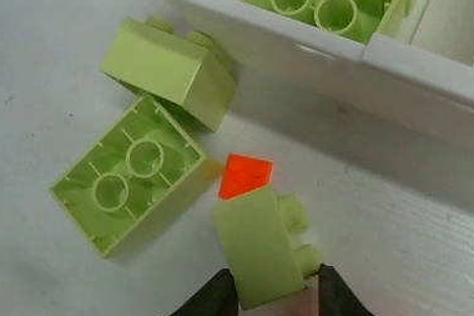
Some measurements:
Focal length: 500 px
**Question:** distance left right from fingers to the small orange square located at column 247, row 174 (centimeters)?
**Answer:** Left: 1.1cm

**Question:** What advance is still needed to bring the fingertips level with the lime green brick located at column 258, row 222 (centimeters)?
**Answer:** About 0.7cm

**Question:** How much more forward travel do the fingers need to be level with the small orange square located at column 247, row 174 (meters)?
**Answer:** About 0.041m

